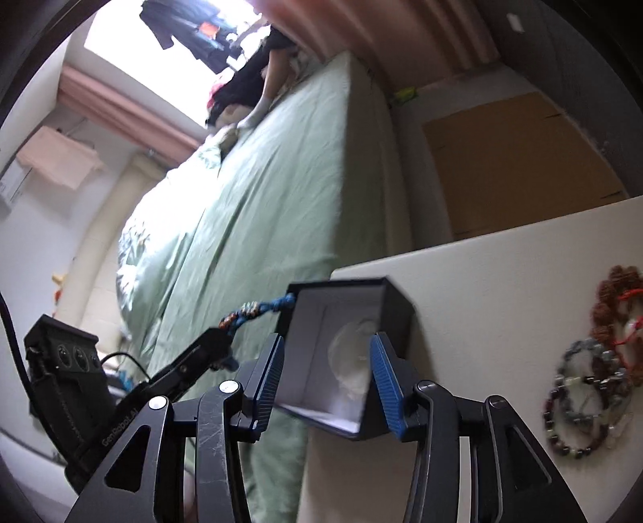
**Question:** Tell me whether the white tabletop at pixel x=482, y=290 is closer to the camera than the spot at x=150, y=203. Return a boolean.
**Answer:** True

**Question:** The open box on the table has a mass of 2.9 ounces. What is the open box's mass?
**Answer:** 2.9 ounces

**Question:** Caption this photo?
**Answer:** Gripper over a bedside table

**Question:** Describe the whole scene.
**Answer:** A black two-jawed gripper reaches toward an open box at the edge of a white table in a bedroom. Beaded bracelets lie on the table to the right, and a bed with pale green covers stands behind it. Someone is at the far end of the bed, near a bright window with pinkish curtains.

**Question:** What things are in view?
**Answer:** A bed with green bedding, a white table, an open box, beaded bracelets, curtains, a flat brown panel on the floor, a person on the bed and a black gripper with blue tips.

